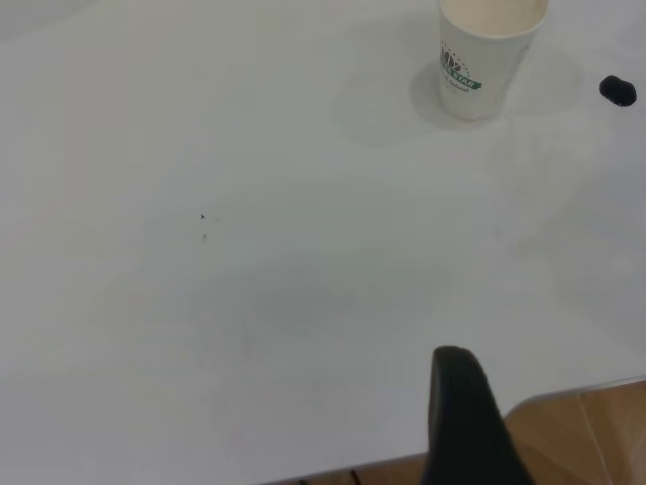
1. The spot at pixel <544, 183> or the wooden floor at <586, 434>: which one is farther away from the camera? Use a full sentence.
In terms of distance to the camera, between the spot at pixel <544, 183> and the wooden floor at <586, 434> the larger belongs to the wooden floor at <586, 434>.
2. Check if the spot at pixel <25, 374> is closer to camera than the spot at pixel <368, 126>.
Yep.
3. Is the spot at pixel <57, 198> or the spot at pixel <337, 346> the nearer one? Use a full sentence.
Between the spot at pixel <57, 198> and the spot at pixel <337, 346>, the one that comes first in depth is the spot at pixel <337, 346>.
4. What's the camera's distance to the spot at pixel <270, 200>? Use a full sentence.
The distance from the camera to the spot at pixel <270, 200> comes out to 55.9 cm.
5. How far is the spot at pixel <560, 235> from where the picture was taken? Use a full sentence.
The depth of the spot at pixel <560, 235> is 52.7 cm.
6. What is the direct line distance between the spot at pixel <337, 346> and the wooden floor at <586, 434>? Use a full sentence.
A straight line from the spot at pixel <337, 346> to the wooden floor at <586, 434> would be 97.9 cm long.
